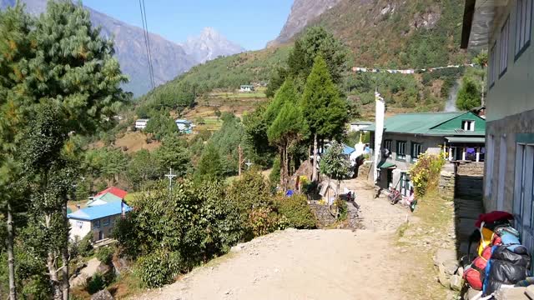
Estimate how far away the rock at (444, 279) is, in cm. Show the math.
Edges: (443, 272), (444, 286)
Physical span: about 27.2 cm
Span in pixels = sqrt((444 - 443)^2 + (286 - 272)^2) = 14 px
Focal length: about 420 px
Depth = focal length * physical span / span in pixels = 420 * 27.2 / 14 = 816.0 cm
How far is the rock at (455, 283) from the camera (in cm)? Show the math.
Edges: (456, 274), (456, 290)
Physical span: about 29.2 cm
Span in pixels = 290 - 274 = 16 px
Depth = focal length * physical span / span in pixels = 420 * 29.2 / 16 = 766.5 cm
